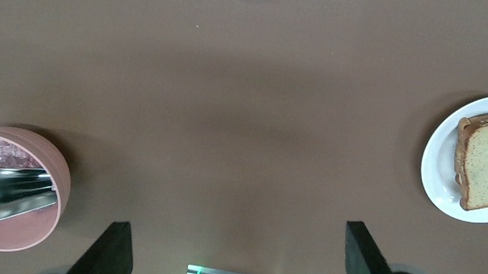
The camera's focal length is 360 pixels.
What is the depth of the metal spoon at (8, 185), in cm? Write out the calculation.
Physical span ≈ 7.8 cm
Opposite edges: (8, 168), (8, 217)
Apparent span = 217 - 168 = 49 px
Depth = focal length · physical span / apparent span = 360 · 7.8 / 49 = 57.3 cm
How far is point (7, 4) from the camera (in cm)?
53.8
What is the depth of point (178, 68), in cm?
56.3
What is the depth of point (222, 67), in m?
0.562
